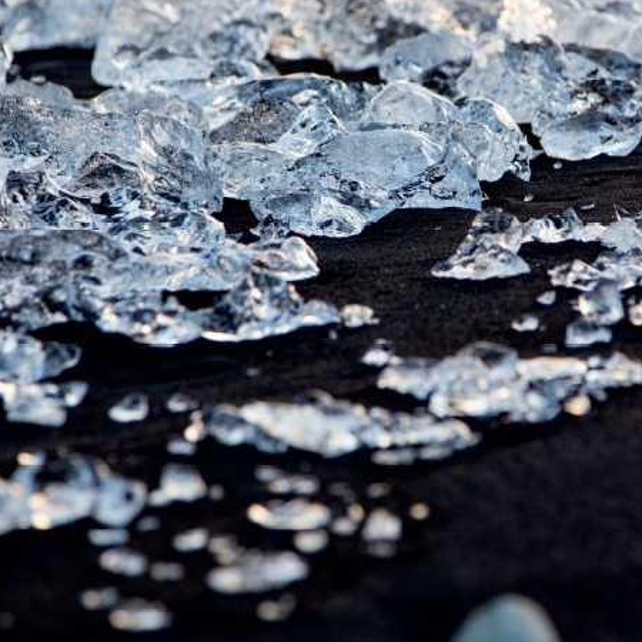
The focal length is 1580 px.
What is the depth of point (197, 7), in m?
2.183
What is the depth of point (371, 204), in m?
1.522
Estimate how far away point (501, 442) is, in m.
1.078
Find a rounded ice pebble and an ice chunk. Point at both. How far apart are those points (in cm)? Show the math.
Rounded ice pebble: pixel (507, 635), depth ≈ 89.7 cm
Ice chunk: pixel (2, 504), depth ≈ 100.5 cm
Gap in the image plane ≈ 32.2 cm
Depth gap = 100.5 − 89.7 = 10.8 cm
Straight-line distance = √(gap in the image plane² + depth gap²) = √(32.2² + 10.8²) = 34.0 cm
